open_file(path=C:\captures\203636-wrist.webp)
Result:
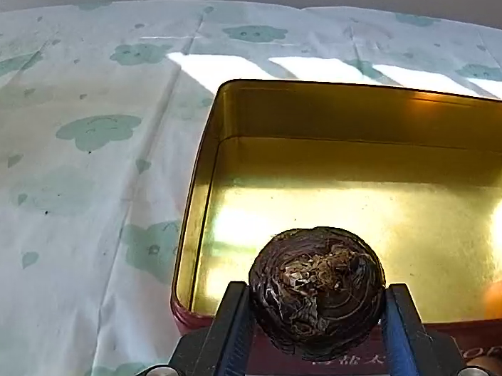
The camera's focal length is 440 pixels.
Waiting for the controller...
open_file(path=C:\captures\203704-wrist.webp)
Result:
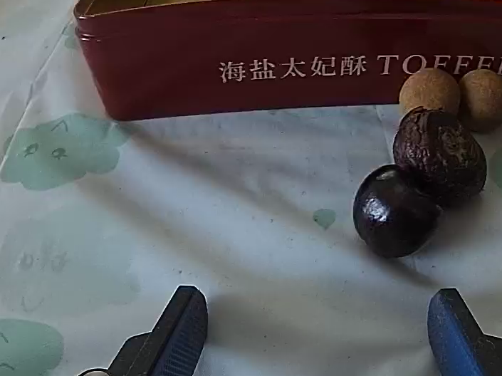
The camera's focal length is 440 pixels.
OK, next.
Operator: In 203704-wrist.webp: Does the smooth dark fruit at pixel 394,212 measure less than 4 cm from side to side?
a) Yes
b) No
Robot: a
